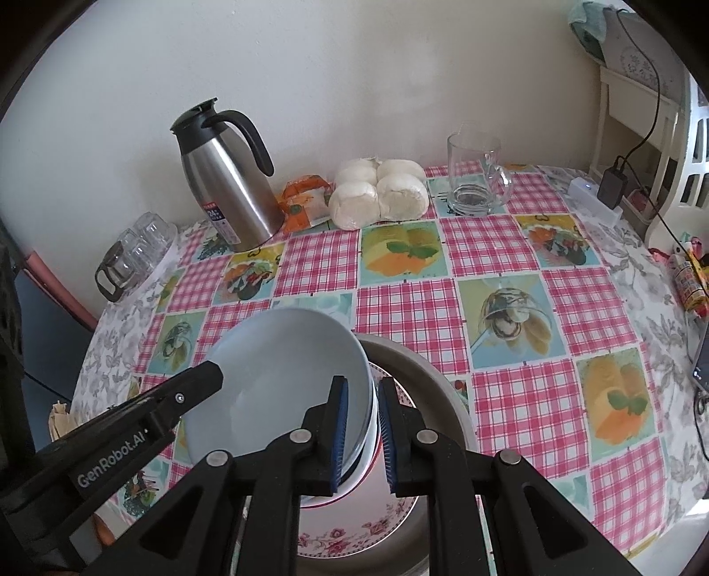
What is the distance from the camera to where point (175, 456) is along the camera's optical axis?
0.27 meters

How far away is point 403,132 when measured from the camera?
46.1 cm

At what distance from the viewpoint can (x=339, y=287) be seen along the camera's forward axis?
357 mm

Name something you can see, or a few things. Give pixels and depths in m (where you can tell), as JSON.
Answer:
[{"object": "clear glass mug", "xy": [477, 177]}, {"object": "wide grey metal basin", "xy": [438, 377], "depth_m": 0.202}, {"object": "white bowl", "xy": [371, 438]}]

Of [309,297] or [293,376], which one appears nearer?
[293,376]

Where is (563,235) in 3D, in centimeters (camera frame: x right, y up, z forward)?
(31.4, 11.8, 32.1)

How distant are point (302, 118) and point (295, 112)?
2.0 cm

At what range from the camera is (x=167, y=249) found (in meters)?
0.55

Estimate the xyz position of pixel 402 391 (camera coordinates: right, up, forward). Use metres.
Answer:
(0.033, -0.061, 0.204)

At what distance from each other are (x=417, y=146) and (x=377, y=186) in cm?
22.4

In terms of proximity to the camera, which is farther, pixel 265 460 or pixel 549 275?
pixel 549 275

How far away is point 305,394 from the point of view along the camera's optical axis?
0.494 feet

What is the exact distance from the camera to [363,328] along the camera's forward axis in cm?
31.5

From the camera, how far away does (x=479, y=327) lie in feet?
0.92

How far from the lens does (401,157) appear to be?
0.51 m

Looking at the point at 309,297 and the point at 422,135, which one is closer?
the point at 309,297

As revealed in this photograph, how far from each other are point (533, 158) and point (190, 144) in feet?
2.24

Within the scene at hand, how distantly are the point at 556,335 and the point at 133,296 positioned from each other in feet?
2.63
